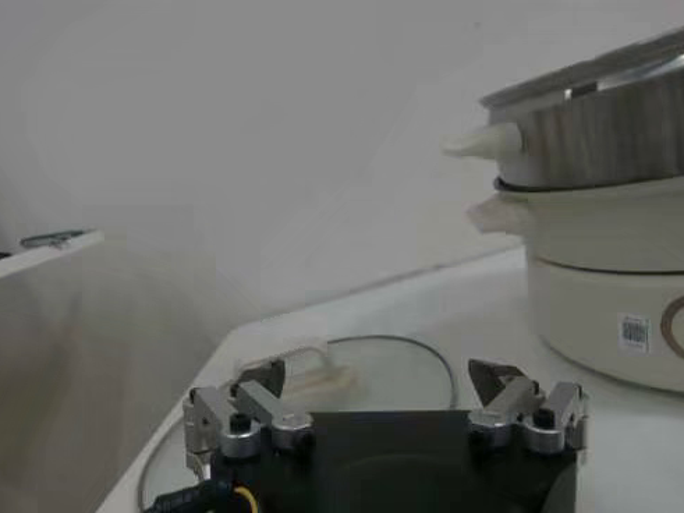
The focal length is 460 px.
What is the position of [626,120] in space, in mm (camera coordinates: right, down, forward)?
(156, -74, 249)

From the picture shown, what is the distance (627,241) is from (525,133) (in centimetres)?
9.6

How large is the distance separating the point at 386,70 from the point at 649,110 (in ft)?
1.535

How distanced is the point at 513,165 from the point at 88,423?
2.787ft

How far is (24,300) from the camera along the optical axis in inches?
30.79

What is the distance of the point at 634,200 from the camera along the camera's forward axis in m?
0.254

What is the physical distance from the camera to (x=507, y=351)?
40.9 centimetres

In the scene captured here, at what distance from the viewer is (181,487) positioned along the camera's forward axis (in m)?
0.357

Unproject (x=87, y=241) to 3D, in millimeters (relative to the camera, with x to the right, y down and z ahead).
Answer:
(-323, -18, 585)

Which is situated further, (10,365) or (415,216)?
(10,365)

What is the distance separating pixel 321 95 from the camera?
0.671 m

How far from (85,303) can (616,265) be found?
78.4 cm

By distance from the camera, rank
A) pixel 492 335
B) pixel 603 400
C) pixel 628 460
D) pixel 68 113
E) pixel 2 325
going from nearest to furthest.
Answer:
pixel 628 460 → pixel 603 400 → pixel 492 335 → pixel 68 113 → pixel 2 325

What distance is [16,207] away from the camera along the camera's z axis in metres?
0.746

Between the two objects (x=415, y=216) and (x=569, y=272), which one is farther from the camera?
(x=415, y=216)

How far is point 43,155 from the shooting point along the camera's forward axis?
72.3 centimetres

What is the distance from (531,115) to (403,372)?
0.250 meters

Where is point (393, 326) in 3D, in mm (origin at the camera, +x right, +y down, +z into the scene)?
(62, 84, 548)

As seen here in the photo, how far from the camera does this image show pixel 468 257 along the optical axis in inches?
27.88

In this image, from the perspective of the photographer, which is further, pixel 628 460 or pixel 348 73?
pixel 348 73

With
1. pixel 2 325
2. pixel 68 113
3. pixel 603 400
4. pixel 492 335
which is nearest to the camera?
pixel 603 400

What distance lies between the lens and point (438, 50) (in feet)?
2.114

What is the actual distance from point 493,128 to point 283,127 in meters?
0.420
